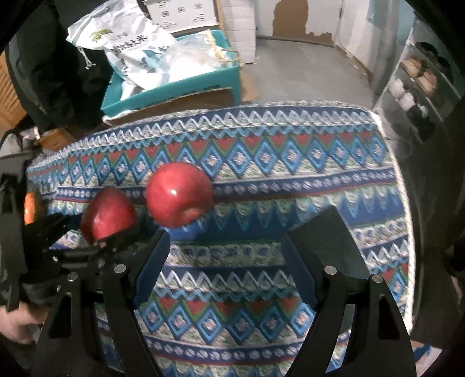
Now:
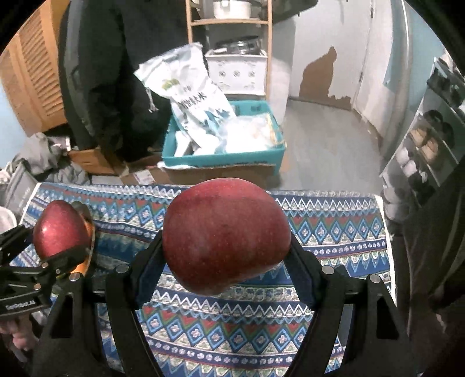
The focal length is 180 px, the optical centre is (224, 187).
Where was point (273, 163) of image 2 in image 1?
[227, 86]
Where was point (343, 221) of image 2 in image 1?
[326, 140]
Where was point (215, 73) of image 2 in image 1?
[157, 15]
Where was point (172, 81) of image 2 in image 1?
[102, 32]
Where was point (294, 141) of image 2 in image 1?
[268, 78]
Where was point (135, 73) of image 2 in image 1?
[67, 38]
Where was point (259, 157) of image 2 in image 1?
[207, 81]
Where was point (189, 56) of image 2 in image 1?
[121, 5]
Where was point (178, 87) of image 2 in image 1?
[109, 35]
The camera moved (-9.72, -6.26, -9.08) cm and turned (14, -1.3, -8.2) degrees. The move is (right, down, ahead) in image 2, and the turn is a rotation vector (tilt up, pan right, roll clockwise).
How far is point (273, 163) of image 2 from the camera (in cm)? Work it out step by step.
Same point in image 1: (227, 86)
Lens distortion: too large to triangulate
Depth by eye ~ 50.5 cm
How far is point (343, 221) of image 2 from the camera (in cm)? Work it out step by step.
Same point in image 1: (326, 140)
Lens distortion: too large to triangulate
Depth by eye ~ 31.4 cm
